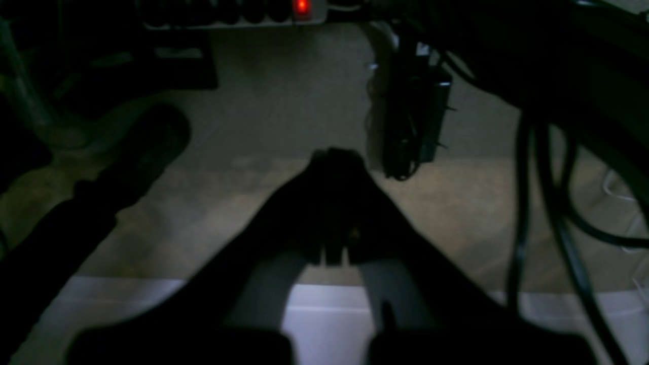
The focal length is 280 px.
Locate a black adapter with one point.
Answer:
(412,116)

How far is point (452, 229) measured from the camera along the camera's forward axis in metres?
0.79

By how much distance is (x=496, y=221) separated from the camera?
0.77 metres

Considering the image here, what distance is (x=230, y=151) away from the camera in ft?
2.13

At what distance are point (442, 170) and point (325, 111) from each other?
0.32m

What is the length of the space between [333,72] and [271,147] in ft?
0.73

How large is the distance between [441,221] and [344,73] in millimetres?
490

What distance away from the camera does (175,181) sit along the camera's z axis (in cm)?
70.2

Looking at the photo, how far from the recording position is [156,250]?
2.828 feet

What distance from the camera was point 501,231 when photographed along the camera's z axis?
79.5 cm

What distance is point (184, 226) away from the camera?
798 millimetres

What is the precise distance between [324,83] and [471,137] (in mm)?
351

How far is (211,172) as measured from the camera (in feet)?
2.25

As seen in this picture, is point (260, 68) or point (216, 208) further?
point (216, 208)

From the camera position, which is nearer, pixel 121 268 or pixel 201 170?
pixel 201 170

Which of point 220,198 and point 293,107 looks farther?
point 220,198

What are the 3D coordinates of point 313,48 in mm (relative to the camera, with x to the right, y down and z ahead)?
(-32, -256, 514)

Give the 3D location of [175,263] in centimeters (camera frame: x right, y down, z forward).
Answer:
(-50.7, 25.5, 89.8)
